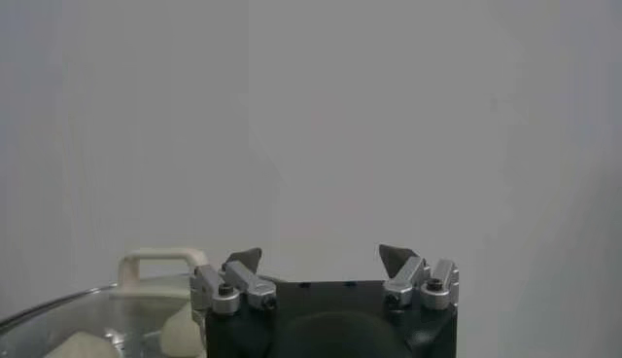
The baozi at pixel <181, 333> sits 14.7in from the camera.
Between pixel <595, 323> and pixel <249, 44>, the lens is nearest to pixel <249, 44>.
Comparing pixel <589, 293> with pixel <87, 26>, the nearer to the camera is pixel <87, 26>.
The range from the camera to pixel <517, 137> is 20.5in.
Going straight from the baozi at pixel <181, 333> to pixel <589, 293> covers 25.7in.
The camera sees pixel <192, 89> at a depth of 18.5in.
